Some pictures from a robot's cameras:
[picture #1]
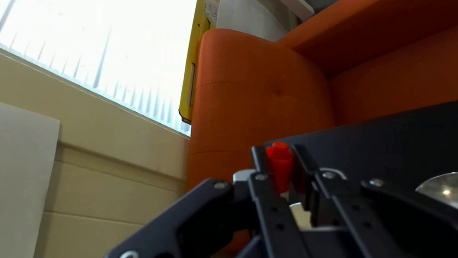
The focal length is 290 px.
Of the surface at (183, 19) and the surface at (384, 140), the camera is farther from the surface at (183, 19).
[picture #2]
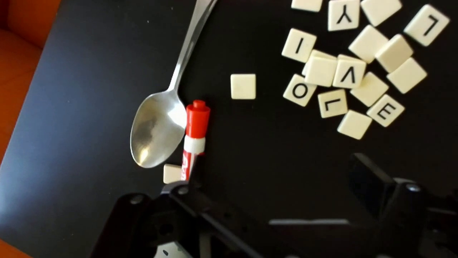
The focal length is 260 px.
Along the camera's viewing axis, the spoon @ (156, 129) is 8.4 inches out.
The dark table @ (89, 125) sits 9.1 inches from the camera.
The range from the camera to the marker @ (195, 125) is 7.9 inches.
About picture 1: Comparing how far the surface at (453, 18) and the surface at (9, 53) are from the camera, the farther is the surface at (453, 18).
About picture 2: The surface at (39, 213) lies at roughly 10.9 inches from the camera.
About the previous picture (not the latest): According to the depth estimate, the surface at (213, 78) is 28.2 inches from the camera.
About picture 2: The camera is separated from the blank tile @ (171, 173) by 9.2 inches.
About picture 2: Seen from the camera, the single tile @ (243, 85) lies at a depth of 7.8 inches.
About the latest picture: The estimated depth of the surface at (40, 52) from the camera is 25.2 inches.
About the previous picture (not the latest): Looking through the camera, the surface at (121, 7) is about 26.4 inches away.
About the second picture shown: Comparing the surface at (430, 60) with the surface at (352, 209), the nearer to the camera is the surface at (430, 60).
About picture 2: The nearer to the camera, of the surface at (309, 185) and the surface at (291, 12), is the surface at (291, 12).
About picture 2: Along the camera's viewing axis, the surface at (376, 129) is 7.8 inches out.
